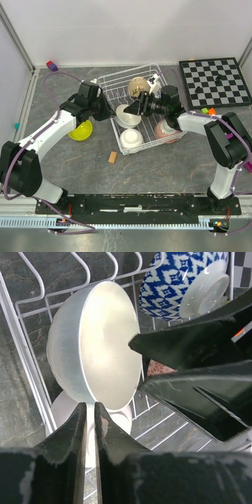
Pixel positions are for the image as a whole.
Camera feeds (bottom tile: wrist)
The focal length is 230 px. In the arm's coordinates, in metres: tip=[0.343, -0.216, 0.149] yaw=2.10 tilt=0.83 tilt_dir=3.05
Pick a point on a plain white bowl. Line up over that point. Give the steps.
Plain white bowl: pixel (103, 351)
Spot straight below the gripper: (66, 393)
Gap right in the picture ≈ 0.056 m
Gap up in the picture ≈ 0.025 m
Picture right, in the arm's axes = (cos(yaw), sin(yaw)) = (cos(2.10), sin(2.10)) = (-0.505, 0.863)
Picture up, in the arm's axes = (-sin(yaw), cos(yaw)) = (-0.863, -0.505)
Move = gap right × picture right + gap up × picture up = 0.056 × (-0.505, 0.863) + 0.025 × (-0.863, -0.505) = (-0.050, 0.036) m
Target = tip + move = (0.343, -0.216) + (-0.050, 0.036) = (0.293, -0.180) m
Distance to move = √((-0.050)² + 0.036²) = 0.062 m
Already lined up (within 0.02 m)? 0.062 ≥ 0.02, so no
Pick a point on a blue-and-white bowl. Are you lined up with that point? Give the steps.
Blue-and-white bowl: pixel (174, 278)
Spot straight below the gripper: (66, 393)
Gap right in the picture ≈ 0.130 m
Gap up in the picture ≈ 0.098 m
Picture right, in the arm's axes = (cos(yaw), sin(yaw)) = (cos(2.10), sin(2.10)) = (-0.505, 0.863)
Picture up, in the arm's axes = (-sin(yaw), cos(yaw)) = (-0.863, -0.505)
Move = gap right × picture right + gap up × picture up = 0.130 × (-0.505, 0.863) + 0.098 × (-0.863, -0.505) = (-0.150, 0.063) m
Target = tip + move = (0.343, -0.216) + (-0.150, 0.063) = (0.193, -0.153) m
Distance to move = √((-0.150)² + 0.063²) = 0.163 m
Lined up (within 0.02 m)? 0.163 ≥ 0.02, so no
